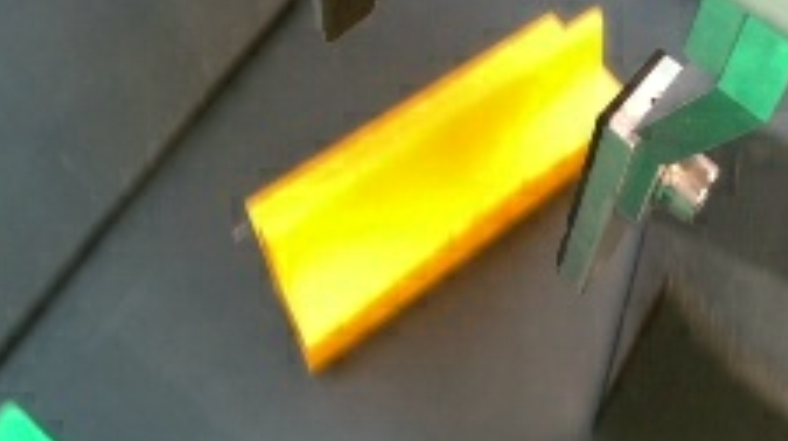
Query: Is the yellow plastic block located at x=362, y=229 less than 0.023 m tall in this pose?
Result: nope
